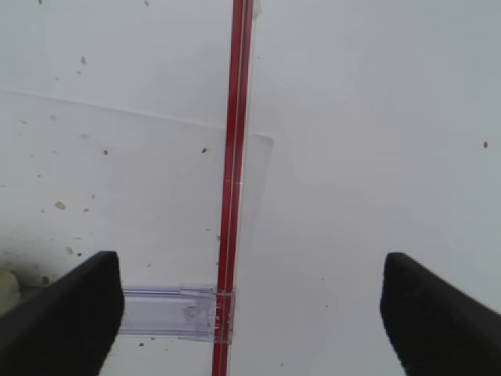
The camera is 9 inches above the table.
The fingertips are 5 inches off the table.
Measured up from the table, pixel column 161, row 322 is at 0 inches.
